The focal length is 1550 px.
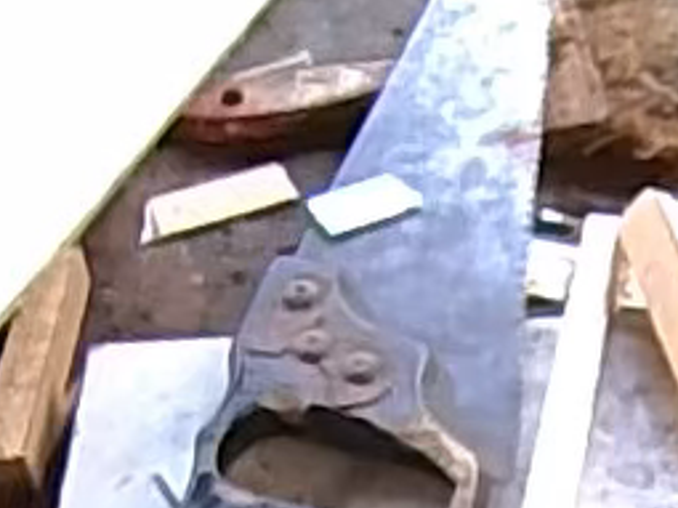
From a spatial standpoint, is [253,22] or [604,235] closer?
[604,235]

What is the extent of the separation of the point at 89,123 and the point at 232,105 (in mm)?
89

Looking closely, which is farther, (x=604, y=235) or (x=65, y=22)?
(x=65, y=22)

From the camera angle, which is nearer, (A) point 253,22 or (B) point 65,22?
(B) point 65,22

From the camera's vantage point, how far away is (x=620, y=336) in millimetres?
530

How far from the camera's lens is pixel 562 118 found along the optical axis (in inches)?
24.42

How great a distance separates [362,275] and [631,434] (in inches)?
4.35

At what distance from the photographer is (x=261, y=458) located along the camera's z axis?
504 mm

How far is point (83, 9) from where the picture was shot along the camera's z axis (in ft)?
2.037

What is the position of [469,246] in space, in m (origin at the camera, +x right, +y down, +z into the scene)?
(0.046, -0.003, 0.553)

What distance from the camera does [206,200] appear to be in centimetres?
62.6

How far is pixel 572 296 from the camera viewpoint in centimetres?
52.0

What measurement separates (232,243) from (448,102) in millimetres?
101

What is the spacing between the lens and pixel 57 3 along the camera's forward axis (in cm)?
61.5

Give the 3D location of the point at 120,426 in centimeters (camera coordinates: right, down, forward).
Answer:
(-6.9, 5.6, 52.2)

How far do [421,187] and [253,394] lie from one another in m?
0.121

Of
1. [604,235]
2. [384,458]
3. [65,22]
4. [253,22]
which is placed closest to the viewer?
[384,458]

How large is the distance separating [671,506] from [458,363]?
0.279ft

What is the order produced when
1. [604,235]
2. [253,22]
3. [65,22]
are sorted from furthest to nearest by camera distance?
[253,22]
[65,22]
[604,235]

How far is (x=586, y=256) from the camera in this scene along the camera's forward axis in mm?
533

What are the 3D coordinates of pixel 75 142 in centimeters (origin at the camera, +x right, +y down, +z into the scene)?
(-8.9, -3.9, 55.3)

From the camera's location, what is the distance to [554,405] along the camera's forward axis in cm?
48.9

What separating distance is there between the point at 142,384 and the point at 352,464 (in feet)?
0.282
